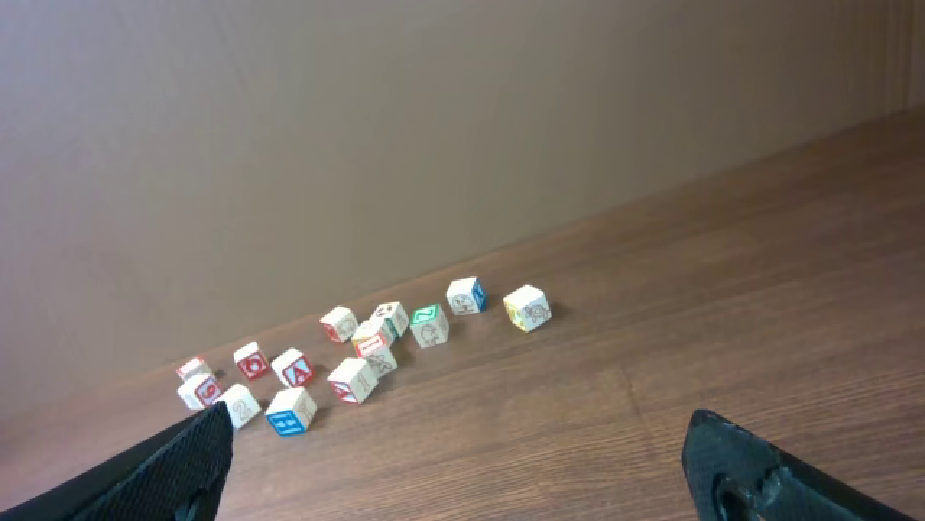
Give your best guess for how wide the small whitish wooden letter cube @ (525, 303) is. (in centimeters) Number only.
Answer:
3.9
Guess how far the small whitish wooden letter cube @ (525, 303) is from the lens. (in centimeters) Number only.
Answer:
44.4
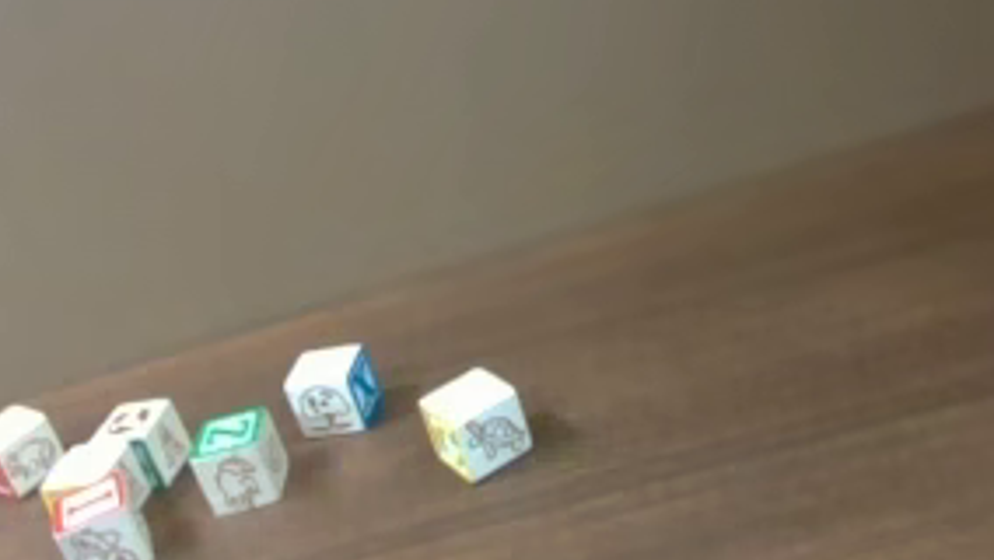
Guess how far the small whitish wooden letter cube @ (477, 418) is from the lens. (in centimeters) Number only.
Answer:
44.9
